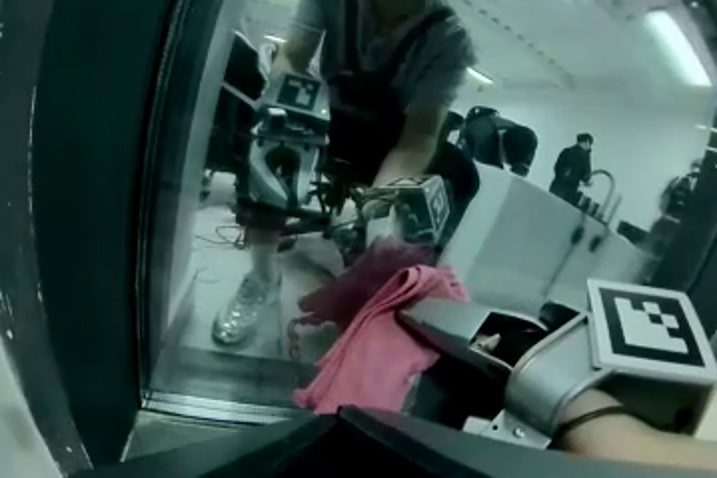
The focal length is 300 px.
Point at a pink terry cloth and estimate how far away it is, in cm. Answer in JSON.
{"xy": [374, 361], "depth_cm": 20.2}
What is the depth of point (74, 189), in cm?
9.4
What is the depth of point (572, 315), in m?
0.134
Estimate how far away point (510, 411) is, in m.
0.121
